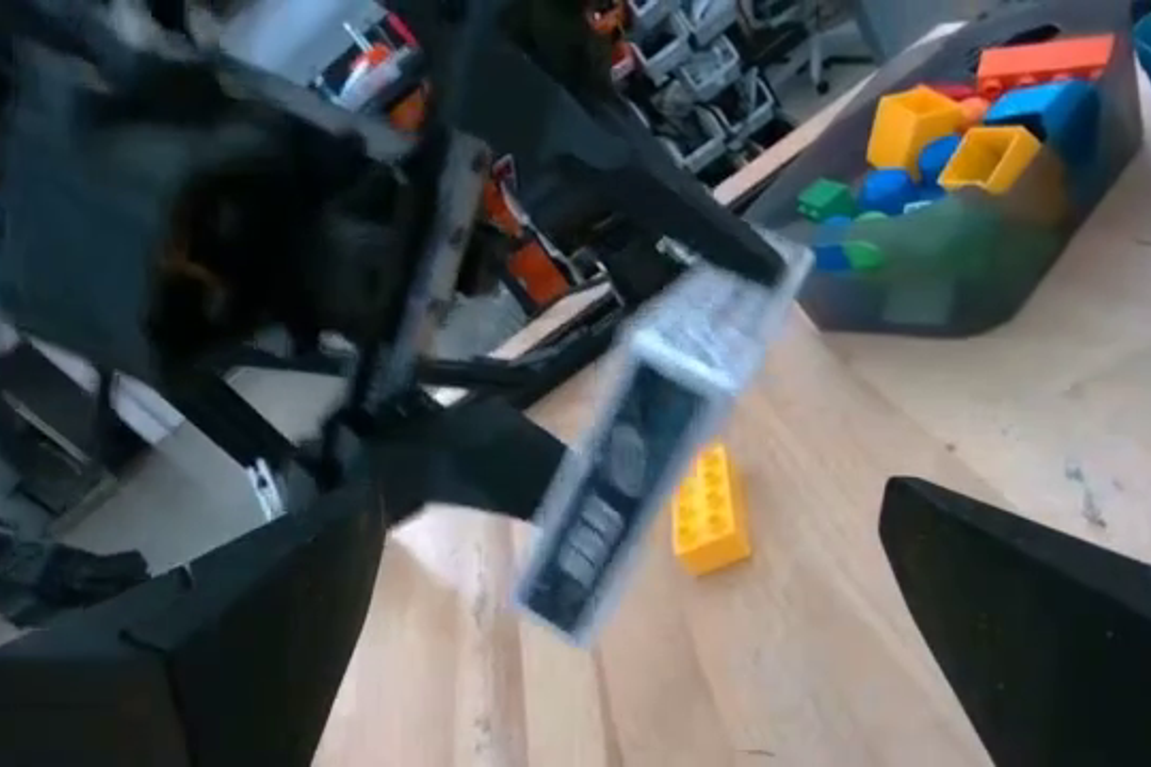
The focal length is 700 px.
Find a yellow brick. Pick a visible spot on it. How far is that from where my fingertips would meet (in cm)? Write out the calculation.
Where the fingertips would meet: at (631, 507), depth ≈ 10.9 cm
Yellow brick: at (710, 508), depth ≈ 33.9 cm
Forward = object depth − fingertip depth = 33.9 − 10.9 = 23.0 cm
Right of the fingertips ≈ 6.1 cm
Down from the fingertips ≈ 4.0 cm
Straight-line distance = √(forward² + right² + down²) = √(23.0² + 6.1² + 4.0²) = 24.1 cm
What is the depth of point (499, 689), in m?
0.366
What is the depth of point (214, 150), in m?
0.137
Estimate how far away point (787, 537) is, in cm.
32.3
